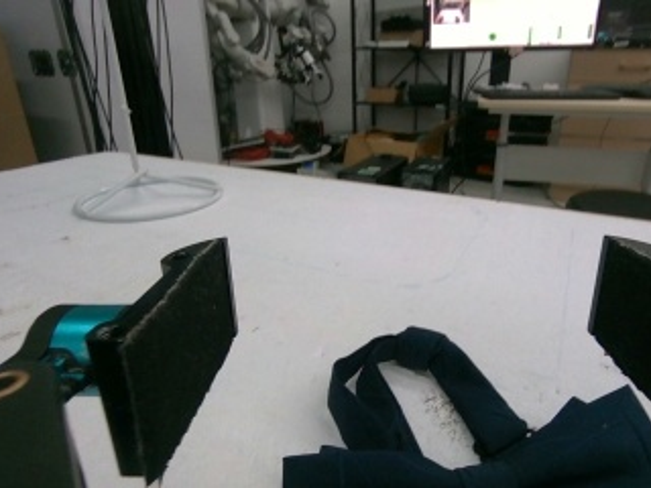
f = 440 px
<question>please estimate depth for the point at (192, 336)
Tell me briefly.</question>
<answer>About 0.08 m from the camera.</answer>
<question>What is the depth value of the point at (475, 186)? Answer in a sentence.</question>
<answer>The point at (475, 186) sits about 2.76 m away.</answer>
<question>I want to know how far the point at (277, 137) is from the camera. Tell me briefly.</question>
<answer>Estimated at 3.13 m.</answer>
